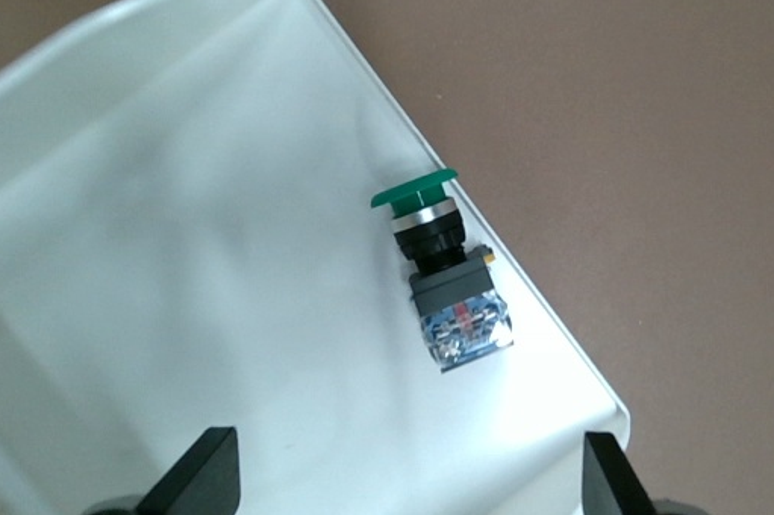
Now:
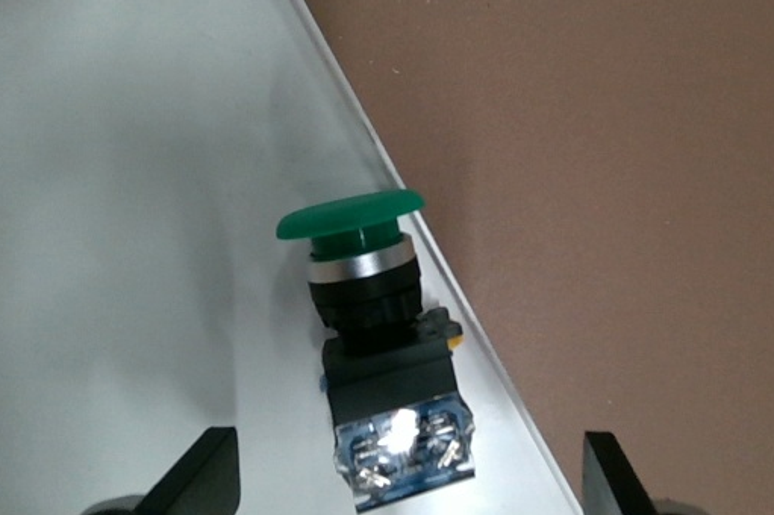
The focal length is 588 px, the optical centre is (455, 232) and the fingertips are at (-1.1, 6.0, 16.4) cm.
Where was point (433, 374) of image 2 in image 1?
[477, 280]
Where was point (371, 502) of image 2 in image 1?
[449, 365]
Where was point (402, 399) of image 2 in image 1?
[460, 297]
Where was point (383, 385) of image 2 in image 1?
[447, 290]
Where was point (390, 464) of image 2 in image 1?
[458, 339]
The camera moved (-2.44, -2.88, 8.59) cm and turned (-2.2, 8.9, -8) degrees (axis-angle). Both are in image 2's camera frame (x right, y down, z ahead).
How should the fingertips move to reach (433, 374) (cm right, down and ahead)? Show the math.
In image 1: (477, 280)
Lens distortion: small
Corrected for the turn = (477, 280) rotated by (2.2, -8.9, 8) degrees = (380, 254)
Parallax in y = 254 − 374 = -120 px
Pixels from centre = 254 − 232 = 22 px
Depth = (focal length × move down − pixels from centre × move ahead) / parallax = (588 × (-2.88) − 22 × 8.59) / (-120) = (-1693.44 − 188.98) / (-120) = -1882.42 / (-120) = 15.7 cm
Right of the camera = (x − centre x) × depth / focal length = (433 − 455) × 15.7 / 588 = -0.6 cm
Down from the camera = (y − centre y) × depth / focal length = (374 − 232) × 15.7 / 588 = 3.8 cm
From the fingertips = (right, down, depth) − fingertips = (-0.6, 3.8, 15.7) − (-1.1, 6.0, 16.4) = (0.5, -2.2, -0.7) cm
Would closing now pinch that exact spot? no
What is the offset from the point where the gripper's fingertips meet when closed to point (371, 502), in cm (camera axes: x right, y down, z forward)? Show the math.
In image 1: (449, 365)
Lens distortion: small
Corrected for the turn = (449, 365) rotated by (2.2, -8.9, 8) degrees = (340, 335)
Parallax in y = 335 − 502 = -167 px
Pixels from centre = 335 − 232 = 103 px
Depth = (focal length × move down − pixels from centre × move ahead) / parallax = (588 × (-2.88) − 103 × 8.59) / (-167) = (-1693.44 − 884.77) / (-167) = -2578.21 / (-167) = 15.4 cm
Right of the camera = (x − centre x) × depth / focal length = (371 − 455) × 15.4 / 588 = -2.2 cm
Down from the camera = (y − centre y) × depth / focal length = (502 − 232) × 15.4 / 588 = 7.1 cm
From the fingertips = (right, down, depth) − fingertips = (-2.2, 7.1, 15.4) − (-1.1, 6.0, 16.4) = (-1.1, 1.1, -1.0) cm
Would closing now pinch that exact spot? maybe
